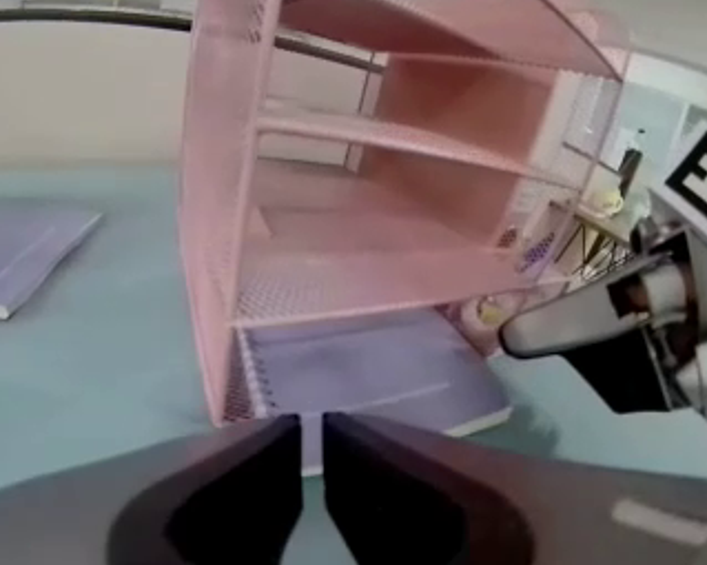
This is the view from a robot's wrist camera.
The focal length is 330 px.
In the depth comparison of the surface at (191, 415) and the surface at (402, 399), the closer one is the surface at (191, 415).
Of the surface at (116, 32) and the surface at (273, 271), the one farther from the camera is the surface at (116, 32).
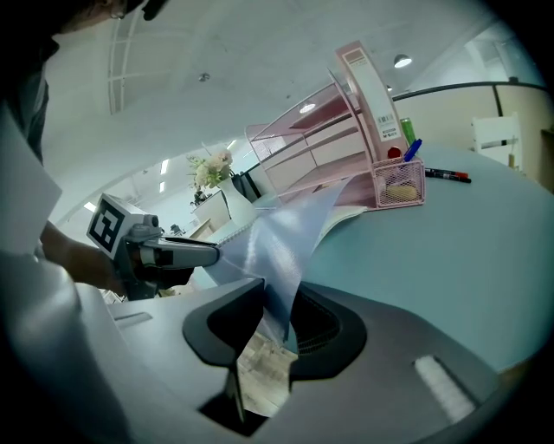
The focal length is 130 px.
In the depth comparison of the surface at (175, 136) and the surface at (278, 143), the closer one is the surface at (278, 143).
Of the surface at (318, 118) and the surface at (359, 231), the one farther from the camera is the surface at (318, 118).
